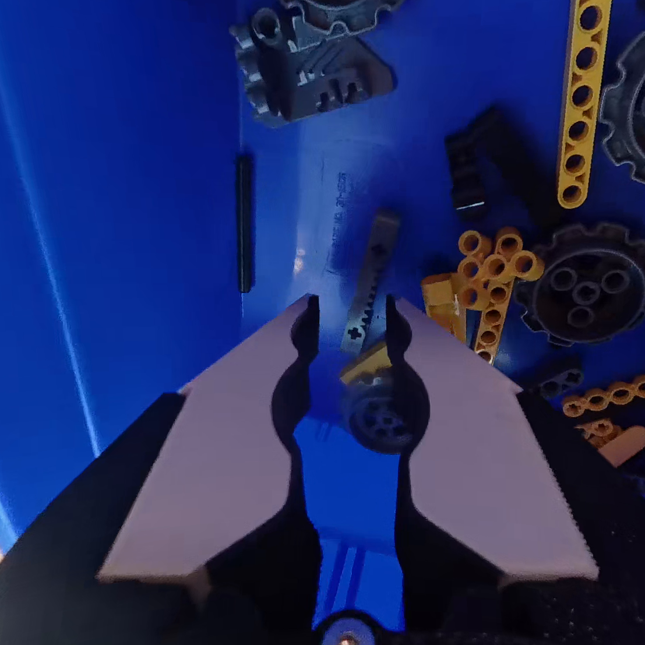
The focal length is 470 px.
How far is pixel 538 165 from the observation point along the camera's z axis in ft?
0.427

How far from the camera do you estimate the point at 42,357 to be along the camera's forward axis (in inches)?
3.90

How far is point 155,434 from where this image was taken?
0.087 meters

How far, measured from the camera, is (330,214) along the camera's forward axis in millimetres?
156

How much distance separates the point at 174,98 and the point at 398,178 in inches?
2.54

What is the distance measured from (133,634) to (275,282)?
127mm

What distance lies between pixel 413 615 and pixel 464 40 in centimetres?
16.5

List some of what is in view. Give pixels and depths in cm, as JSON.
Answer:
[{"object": "blue bin", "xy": [44, 92], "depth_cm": 8.7}, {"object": "small grey wheel", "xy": [380, 419], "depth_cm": 14.7}, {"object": "grey toothed rack", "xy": [367, 280], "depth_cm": 15.4}]

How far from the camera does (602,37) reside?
10.9 cm

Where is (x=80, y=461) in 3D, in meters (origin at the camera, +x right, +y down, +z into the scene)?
(-0.056, 0.034, 0.115)

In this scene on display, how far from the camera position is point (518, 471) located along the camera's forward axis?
0.074 meters

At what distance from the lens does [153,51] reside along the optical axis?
0.109 meters

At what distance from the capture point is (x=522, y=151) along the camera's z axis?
124 mm

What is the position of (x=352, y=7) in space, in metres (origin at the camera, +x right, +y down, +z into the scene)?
(0.008, -0.074, 0.115)

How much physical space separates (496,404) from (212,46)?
113 millimetres
